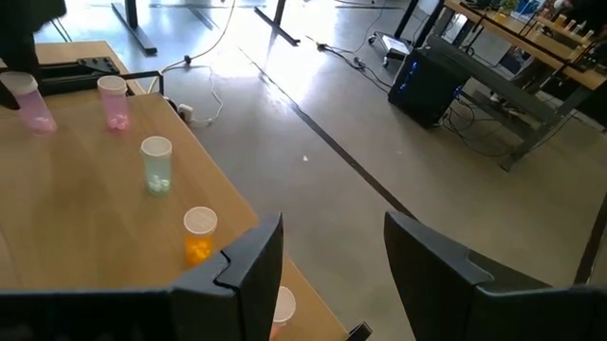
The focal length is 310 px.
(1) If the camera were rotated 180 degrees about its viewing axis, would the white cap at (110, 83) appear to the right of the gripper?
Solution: yes
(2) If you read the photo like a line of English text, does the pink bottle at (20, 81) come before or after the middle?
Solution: before
